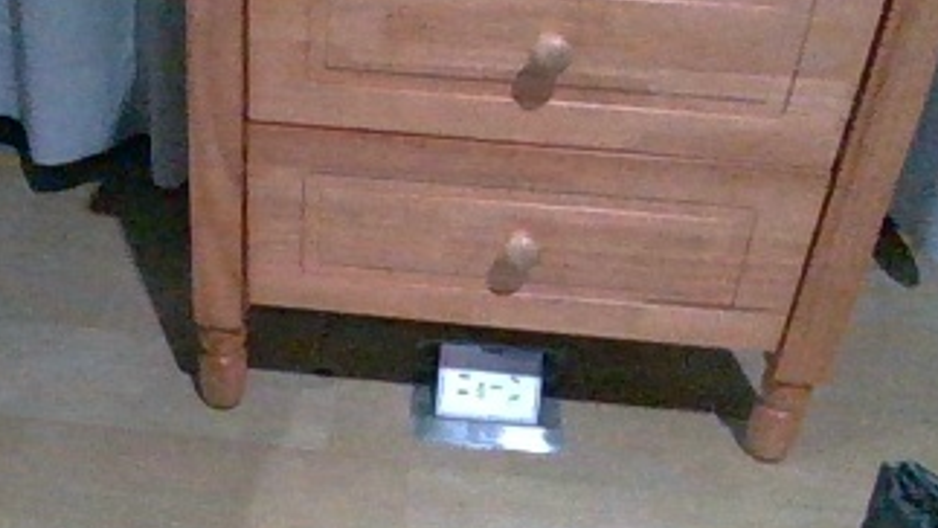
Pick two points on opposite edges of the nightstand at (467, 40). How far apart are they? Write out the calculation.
True span ≈ 44.8 cm
Edge pixels: (189, 13), (929, 86)
Apparent span = √((929 − 189)² + (86 − 13)²) = 744 px
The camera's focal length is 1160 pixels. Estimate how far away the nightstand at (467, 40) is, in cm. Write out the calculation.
Depth = focal length × true span / apparent span = 1160 × 44.8 / 744 = 69.8 cm
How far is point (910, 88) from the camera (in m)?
0.69
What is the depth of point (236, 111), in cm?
75.9
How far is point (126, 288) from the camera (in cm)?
105.9
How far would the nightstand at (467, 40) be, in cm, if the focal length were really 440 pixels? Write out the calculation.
Depth = focal length × true span / apparent span = 440 × 44.8 / 744 = 26.5 cm
